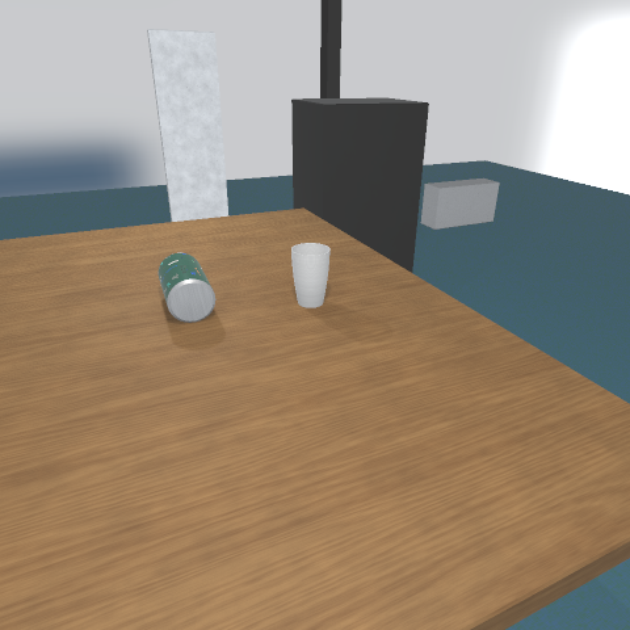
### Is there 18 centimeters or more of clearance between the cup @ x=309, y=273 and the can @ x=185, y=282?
no

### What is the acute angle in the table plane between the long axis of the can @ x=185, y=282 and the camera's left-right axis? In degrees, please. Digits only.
69

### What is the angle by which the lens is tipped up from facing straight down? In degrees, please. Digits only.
63

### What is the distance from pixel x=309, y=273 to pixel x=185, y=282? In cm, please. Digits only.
17

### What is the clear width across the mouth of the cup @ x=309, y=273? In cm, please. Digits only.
6

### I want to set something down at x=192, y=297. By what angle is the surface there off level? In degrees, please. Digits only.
90

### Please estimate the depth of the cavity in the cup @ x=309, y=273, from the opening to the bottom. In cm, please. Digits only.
8

